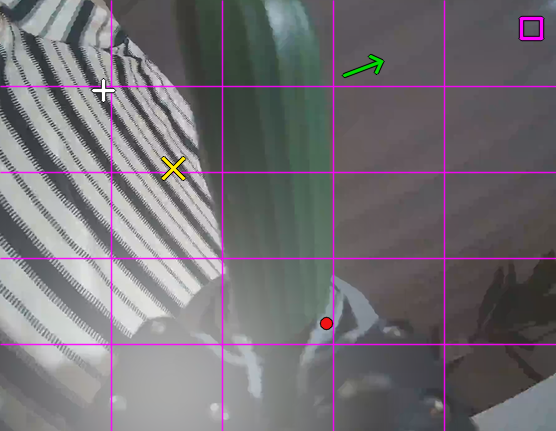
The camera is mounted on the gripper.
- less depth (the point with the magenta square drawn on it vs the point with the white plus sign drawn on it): the point with the white plus sign drawn on it
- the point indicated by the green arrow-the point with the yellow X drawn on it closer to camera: the point with the yellow X drawn on it
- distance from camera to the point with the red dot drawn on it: 8.9 cm
